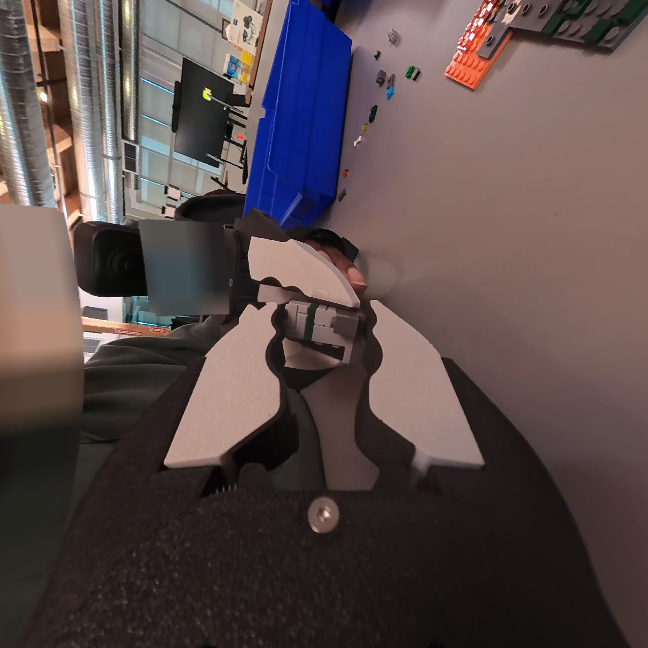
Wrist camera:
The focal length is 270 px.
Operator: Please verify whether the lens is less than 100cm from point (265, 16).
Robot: nope
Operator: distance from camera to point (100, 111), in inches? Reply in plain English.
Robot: Measured from the camera, point (100, 111) is 166.8in away.
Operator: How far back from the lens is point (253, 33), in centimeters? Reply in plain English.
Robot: The camera sees point (253, 33) at a depth of 218.5cm.
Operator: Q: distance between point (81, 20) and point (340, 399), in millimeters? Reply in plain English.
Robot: distance from point (81, 20) to point (340, 399) is roughly 5890mm
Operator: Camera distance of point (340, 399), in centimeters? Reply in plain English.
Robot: The distance from the camera to point (340, 399) is 29.2cm.
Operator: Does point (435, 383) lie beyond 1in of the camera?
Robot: yep
